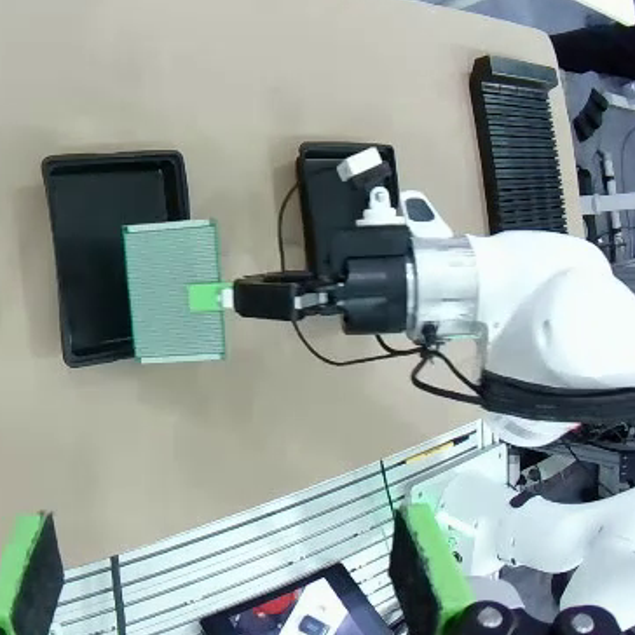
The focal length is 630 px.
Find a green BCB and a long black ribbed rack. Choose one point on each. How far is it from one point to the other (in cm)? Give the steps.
Green BCB: at (173, 288), depth ≈ 52.6 cm
Long black ribbed rack: at (518, 138), depth ≈ 83.5 cm
Offset in the image plane ≈ 53.9 cm
Depth offset = 83.5 − 52.6 = 30.9 cm
Distance = √(offset in the image plane² + depth offset²) = √(53.9² + 30.9²) = 62.1 cm
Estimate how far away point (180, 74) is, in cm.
61.5
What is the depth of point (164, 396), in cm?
62.9
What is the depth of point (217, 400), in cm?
65.6
